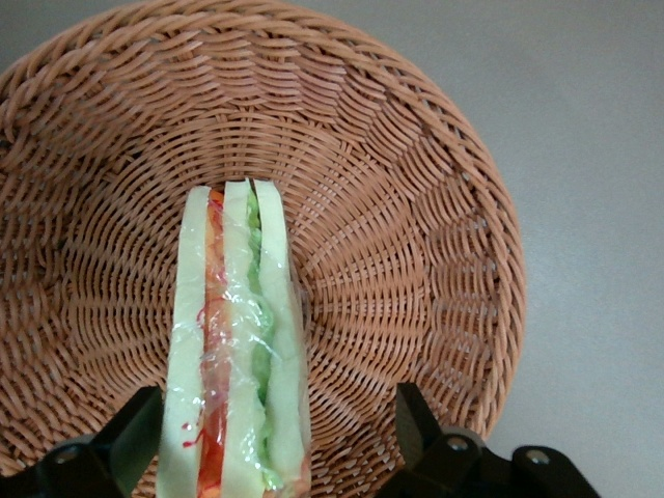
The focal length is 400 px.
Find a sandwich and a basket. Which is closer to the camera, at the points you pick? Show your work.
Sandwich: at (236, 431), depth: about 13.2 cm
Basket: at (158, 99), depth: about 20.4 cm
Depths: 13.2 < 20.4
Closer: sandwich
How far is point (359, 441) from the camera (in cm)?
24.5
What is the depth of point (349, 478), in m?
0.236
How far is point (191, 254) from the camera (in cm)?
17.7
